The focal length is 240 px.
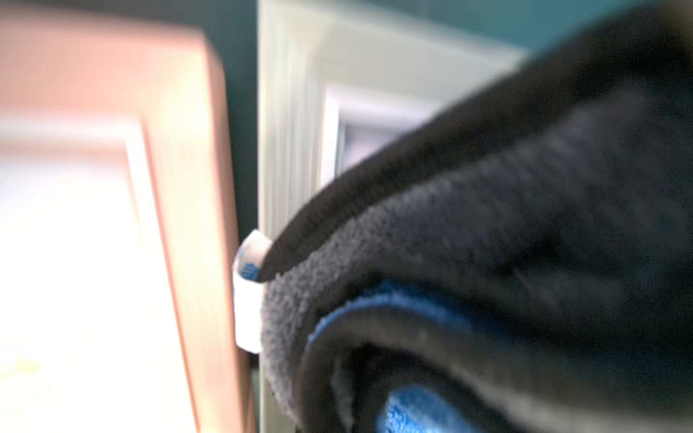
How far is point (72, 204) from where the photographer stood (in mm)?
70

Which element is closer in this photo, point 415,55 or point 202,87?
point 202,87

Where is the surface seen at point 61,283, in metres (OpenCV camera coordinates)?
(-0.088, 0.017, 0.075)

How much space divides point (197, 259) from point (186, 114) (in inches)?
1.50

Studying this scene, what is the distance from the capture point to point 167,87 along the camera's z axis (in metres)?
0.060

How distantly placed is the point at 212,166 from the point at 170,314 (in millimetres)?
51

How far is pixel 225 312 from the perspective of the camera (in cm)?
8.0

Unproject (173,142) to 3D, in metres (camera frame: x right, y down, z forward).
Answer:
(-0.045, -0.020, 0.063)

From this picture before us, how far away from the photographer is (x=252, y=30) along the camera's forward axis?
73 millimetres

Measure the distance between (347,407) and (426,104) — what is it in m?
0.097

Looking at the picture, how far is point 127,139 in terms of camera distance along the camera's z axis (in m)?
0.062

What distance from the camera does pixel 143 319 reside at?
0.269 ft

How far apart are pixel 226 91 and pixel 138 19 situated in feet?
0.087

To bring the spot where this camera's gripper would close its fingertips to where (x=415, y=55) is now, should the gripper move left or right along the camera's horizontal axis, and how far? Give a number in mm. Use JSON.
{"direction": "right", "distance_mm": 25}

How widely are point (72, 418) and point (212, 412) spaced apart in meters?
0.048

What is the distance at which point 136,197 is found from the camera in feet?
0.223

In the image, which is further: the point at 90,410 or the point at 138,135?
the point at 90,410

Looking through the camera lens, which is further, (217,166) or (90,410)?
(90,410)

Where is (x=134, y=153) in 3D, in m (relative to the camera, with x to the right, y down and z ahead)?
(-0.055, -0.017, 0.063)

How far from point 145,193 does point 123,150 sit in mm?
12

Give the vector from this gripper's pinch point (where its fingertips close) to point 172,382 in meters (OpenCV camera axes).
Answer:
(-0.063, 0.004, -0.007)

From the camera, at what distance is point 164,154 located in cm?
6.4

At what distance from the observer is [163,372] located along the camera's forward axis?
0.288ft

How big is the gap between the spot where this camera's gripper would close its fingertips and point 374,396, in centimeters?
3.3
